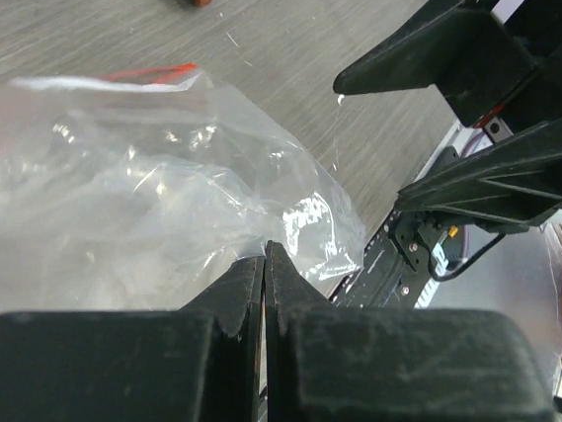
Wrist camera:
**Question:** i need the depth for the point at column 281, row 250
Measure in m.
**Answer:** About 0.13 meters from the camera.

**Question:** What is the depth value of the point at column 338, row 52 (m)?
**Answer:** Maybe 0.46 meters.

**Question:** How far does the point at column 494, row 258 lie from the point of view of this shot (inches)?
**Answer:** Estimated at 25 inches.

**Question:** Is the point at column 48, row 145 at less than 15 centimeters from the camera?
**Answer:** no

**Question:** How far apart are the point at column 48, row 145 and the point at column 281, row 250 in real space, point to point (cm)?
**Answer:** They're about 21 centimeters apart.

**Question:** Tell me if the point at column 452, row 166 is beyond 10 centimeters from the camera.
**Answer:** yes

